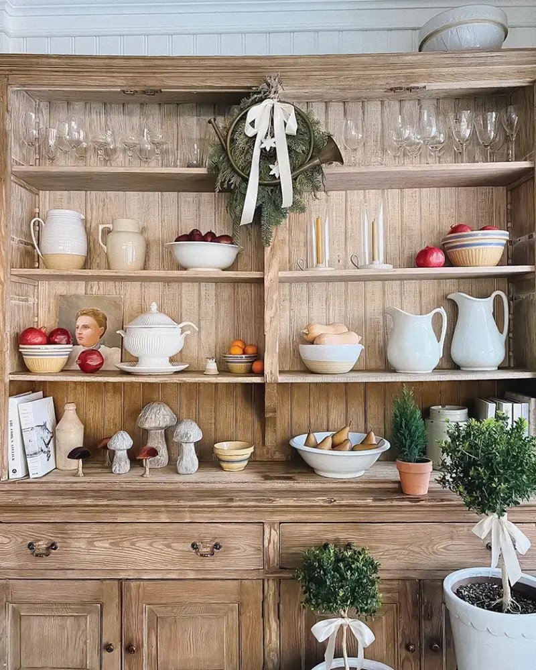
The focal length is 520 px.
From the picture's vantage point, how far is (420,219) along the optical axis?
2148 millimetres

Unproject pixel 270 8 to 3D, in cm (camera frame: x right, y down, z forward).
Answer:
(1, -140, 222)

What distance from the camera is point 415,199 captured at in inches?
84.5

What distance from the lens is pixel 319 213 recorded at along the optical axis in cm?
216

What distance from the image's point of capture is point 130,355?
2168 millimetres

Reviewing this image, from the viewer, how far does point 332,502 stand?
5.57 ft

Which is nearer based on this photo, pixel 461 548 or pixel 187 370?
pixel 461 548

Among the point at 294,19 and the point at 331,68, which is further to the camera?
the point at 294,19

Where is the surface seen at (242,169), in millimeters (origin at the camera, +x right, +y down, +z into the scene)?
(-94, -604, 1890)

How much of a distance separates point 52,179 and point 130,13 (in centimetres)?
87

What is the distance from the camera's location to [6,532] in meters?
1.72

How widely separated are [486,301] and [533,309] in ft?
0.55

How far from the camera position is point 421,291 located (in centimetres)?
216

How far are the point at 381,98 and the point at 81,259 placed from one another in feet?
4.36

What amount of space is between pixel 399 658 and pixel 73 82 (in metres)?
2.29

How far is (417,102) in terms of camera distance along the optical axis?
2.12 metres

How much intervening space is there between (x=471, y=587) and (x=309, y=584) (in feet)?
1.65

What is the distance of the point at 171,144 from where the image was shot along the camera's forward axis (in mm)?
2137

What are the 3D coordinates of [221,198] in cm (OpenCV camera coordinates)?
(-19, -57, 215)

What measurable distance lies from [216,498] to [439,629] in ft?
2.79
